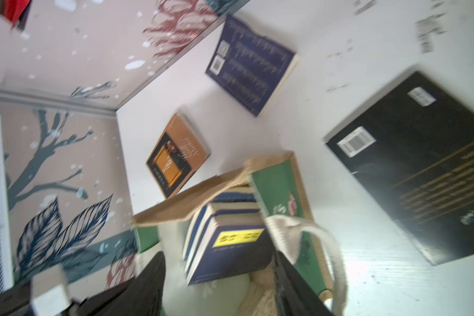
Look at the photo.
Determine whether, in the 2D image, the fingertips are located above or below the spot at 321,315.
The fingertips appear above the spot at 321,315 in the 2D image.
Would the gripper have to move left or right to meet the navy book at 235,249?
Hmm, right.
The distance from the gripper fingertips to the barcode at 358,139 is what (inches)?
11.9 in in a straight line.
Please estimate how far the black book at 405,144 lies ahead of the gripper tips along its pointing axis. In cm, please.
17.7 cm more.
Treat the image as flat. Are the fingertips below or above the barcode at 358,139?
In the image, the fingertips are below the barcode at 358,139.
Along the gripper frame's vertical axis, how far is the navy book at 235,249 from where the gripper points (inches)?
Move 6.7 in down.
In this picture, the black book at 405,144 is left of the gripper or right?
Looks like right.
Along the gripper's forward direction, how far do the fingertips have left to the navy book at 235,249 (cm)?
13.9 cm in the pointing direction.
